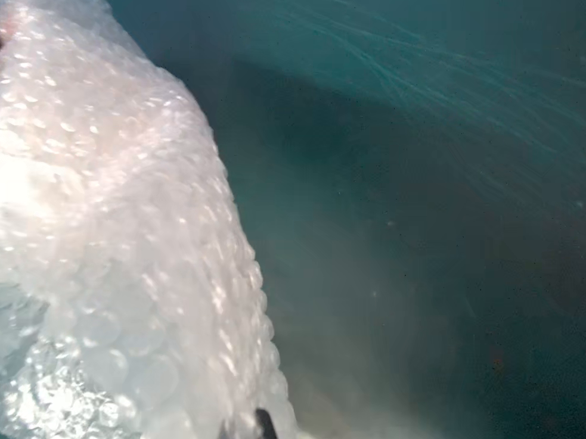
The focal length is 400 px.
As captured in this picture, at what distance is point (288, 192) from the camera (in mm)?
190

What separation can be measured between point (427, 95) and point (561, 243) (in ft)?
0.22

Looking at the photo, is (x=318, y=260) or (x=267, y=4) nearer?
(x=318, y=260)

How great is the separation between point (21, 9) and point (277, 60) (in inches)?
5.03

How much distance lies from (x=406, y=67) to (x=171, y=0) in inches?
6.84

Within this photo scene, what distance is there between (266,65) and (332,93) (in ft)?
0.14

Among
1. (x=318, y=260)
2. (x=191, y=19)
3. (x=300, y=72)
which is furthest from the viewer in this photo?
(x=191, y=19)

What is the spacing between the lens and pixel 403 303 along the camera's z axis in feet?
0.52

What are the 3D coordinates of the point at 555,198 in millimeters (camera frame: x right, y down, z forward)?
(83, -6, 143)

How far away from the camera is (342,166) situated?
180 mm

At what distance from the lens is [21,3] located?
0.18 meters

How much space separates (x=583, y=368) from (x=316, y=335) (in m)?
0.08

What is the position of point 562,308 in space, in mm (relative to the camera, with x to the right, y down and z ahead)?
(81, 25, 137)

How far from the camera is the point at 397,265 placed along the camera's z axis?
0.16m

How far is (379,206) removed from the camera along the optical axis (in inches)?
6.64

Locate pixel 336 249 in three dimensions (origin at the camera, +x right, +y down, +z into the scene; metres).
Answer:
(0.017, 0.012, 0.173)

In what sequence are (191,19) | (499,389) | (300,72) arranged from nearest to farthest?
(499,389), (300,72), (191,19)

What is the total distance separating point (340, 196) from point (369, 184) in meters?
0.01

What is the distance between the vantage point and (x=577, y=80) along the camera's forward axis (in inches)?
5.84

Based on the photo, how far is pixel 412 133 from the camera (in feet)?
0.56

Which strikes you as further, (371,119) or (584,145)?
(371,119)

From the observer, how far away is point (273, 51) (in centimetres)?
21.1
